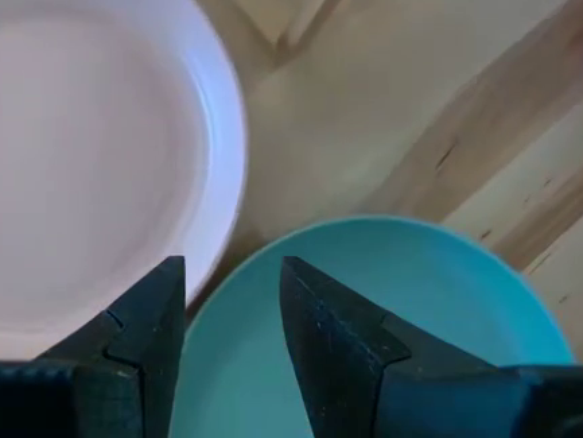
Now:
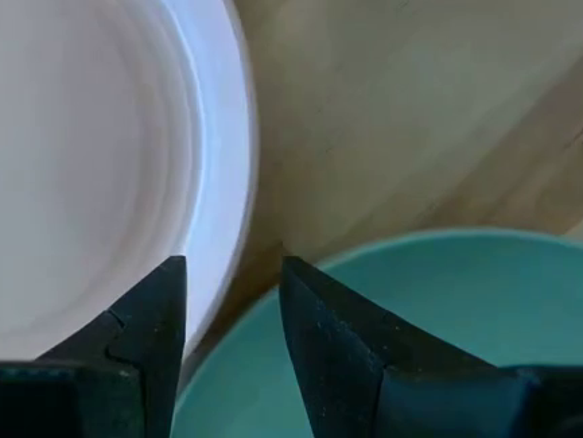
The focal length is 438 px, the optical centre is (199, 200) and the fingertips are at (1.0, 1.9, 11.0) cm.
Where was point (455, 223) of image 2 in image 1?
[373, 211]
